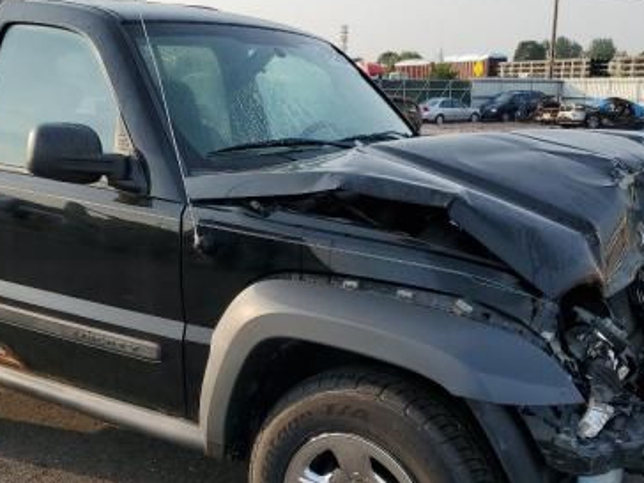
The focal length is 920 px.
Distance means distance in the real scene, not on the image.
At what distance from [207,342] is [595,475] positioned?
1.30m

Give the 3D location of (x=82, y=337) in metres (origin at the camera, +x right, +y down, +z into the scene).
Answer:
(-0.91, 0.36, 3.41)

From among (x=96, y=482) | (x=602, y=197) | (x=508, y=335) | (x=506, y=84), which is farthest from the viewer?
(x=506, y=84)

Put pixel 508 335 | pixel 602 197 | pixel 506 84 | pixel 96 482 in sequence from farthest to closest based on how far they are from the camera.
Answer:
pixel 506 84
pixel 96 482
pixel 602 197
pixel 508 335

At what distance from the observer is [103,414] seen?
11.2ft

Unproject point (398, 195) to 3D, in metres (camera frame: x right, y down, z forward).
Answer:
(0.22, -0.13, 2.69)

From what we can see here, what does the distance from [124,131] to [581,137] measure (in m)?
1.86

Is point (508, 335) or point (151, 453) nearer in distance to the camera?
point (508, 335)

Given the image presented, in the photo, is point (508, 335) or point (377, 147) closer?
point (508, 335)

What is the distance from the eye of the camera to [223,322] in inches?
117

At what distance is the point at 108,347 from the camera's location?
3.34 meters

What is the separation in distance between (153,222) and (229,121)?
1.83ft

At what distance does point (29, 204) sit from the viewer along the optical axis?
3475 mm

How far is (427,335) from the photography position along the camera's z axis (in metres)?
2.60

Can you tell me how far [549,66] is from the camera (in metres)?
60.5

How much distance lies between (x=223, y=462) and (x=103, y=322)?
1.14m

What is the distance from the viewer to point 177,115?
3293 millimetres

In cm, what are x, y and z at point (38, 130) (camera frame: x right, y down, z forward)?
(-93, -36, 296)

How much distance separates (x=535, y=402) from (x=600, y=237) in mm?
648

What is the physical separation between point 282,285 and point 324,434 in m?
0.48

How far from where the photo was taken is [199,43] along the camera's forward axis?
367 centimetres

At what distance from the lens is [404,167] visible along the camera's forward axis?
3.01 meters

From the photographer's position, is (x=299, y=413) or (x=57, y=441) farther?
(x=57, y=441)
